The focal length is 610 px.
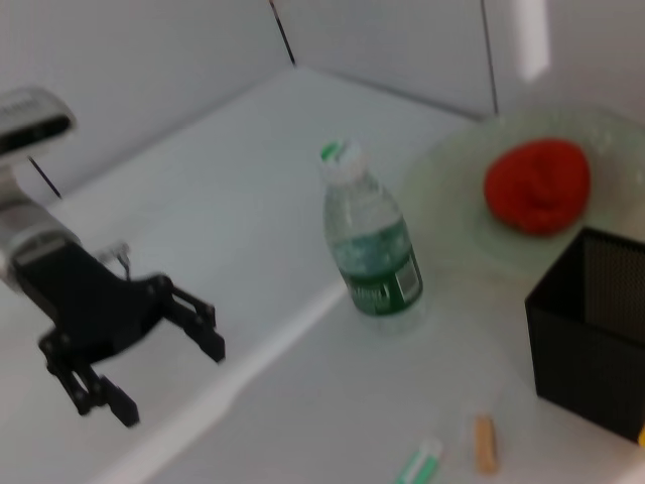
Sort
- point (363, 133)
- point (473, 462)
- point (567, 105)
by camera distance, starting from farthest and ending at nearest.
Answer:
point (363, 133), point (567, 105), point (473, 462)

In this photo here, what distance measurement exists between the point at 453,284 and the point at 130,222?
16.67 inches

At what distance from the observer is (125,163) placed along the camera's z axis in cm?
87.4

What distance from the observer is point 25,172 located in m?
0.828

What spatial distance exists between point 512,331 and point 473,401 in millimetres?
68

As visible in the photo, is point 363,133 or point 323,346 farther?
point 363,133

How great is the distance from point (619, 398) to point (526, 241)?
0.188 meters

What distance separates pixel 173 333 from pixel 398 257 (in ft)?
0.825

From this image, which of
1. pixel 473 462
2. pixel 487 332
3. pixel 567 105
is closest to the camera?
pixel 473 462

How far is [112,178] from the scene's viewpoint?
851 mm

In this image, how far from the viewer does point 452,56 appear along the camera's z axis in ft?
2.213

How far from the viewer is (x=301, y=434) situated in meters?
0.458

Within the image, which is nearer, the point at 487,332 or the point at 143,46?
the point at 487,332

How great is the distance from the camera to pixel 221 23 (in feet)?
2.889

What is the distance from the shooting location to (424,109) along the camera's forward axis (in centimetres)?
75.0

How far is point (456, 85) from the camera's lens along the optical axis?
69.8 cm

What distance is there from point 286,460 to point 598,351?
0.230 metres

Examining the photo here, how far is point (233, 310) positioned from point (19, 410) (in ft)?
0.696

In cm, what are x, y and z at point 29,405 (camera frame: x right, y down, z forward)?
(-27.4, 14.8, 56.4)

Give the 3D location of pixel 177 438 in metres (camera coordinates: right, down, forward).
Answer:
(-0.120, 0.154, 0.488)

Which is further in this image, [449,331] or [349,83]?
[349,83]

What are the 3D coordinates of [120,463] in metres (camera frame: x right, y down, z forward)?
(-0.165, 0.173, 0.486)

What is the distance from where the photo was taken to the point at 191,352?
55.4 centimetres
